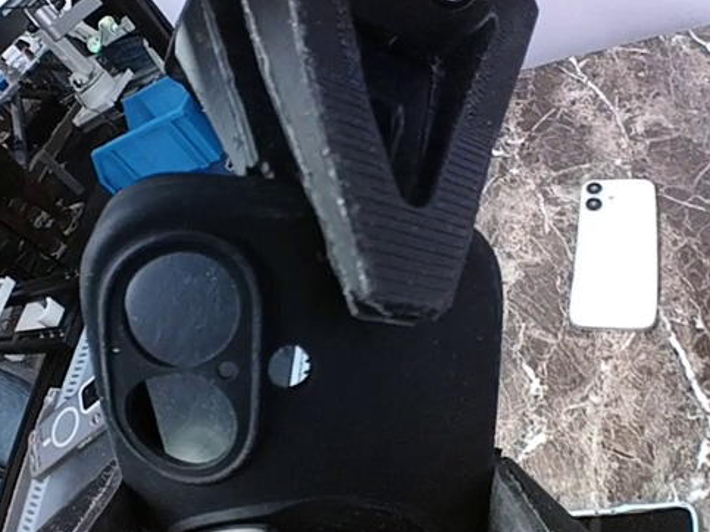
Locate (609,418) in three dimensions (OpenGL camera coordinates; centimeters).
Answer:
(18.0, -10.8, -31.7)

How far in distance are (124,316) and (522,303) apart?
37.5cm

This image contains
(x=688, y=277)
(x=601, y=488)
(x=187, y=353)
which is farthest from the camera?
(x=688, y=277)

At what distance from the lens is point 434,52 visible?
9.7 cm

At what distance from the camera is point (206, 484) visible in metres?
0.08

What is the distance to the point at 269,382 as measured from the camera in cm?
7.3

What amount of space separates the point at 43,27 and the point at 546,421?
87.5 cm

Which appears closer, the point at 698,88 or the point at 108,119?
the point at 698,88

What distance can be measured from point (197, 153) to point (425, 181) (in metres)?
0.69

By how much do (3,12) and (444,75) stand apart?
83.0 centimetres

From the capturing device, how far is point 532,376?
1.184 feet

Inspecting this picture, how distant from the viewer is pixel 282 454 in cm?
7.7

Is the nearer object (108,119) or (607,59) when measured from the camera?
(607,59)

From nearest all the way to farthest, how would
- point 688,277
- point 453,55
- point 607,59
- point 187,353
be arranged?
point 187,353 < point 453,55 < point 688,277 < point 607,59

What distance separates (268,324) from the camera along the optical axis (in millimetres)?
71

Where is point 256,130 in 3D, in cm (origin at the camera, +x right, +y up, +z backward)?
(-1.8, 2.4, -8.7)

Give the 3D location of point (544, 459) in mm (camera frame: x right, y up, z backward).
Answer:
(134, -136, -322)

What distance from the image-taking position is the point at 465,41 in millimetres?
94

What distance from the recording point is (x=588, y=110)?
479mm

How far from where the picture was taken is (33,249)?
96.87 inches

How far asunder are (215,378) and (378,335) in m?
0.03
